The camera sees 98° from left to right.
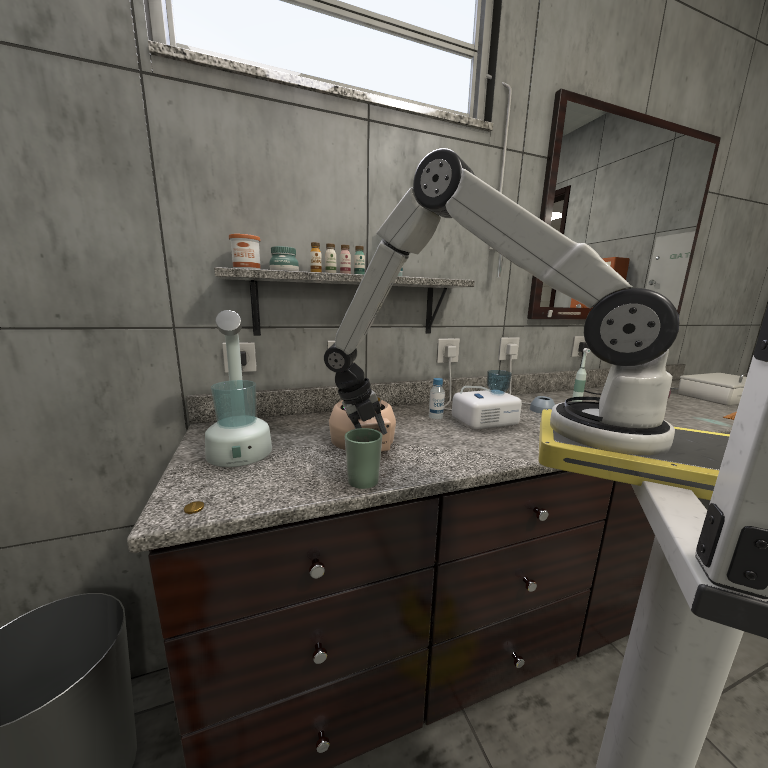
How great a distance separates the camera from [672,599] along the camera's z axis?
0.420 meters

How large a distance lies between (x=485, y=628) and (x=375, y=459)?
1.960 feet

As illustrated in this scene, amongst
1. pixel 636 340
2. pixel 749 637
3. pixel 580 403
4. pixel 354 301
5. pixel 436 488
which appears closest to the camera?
pixel 636 340

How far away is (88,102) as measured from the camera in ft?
2.358

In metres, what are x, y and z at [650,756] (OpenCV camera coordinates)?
(0.376, 0.526, 0.469)

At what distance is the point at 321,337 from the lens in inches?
39.62

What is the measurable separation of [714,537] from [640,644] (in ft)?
1.227

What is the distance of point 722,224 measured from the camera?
4.886ft

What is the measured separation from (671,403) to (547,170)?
948mm

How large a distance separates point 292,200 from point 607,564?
53.33 inches

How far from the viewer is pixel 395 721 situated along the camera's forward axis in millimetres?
811

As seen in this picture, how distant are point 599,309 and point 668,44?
1.556 metres

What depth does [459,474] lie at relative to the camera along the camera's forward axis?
686 millimetres

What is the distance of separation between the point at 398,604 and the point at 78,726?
70.9cm

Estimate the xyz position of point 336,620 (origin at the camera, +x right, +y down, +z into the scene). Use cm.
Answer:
(-9.7, 48.1, 67.6)

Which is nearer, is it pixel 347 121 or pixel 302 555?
pixel 302 555

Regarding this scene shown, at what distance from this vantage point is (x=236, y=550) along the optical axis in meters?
0.568

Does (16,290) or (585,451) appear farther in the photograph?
(16,290)

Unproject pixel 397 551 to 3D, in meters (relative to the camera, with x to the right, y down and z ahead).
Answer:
(0.028, 0.346, 0.687)

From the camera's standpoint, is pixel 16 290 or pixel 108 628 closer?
pixel 16 290

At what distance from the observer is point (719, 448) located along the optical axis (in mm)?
405

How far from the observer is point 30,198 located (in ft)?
2.373

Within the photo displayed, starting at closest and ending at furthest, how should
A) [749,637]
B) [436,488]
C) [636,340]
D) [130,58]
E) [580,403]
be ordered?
[636,340] < [580,403] < [436,488] < [130,58] < [749,637]
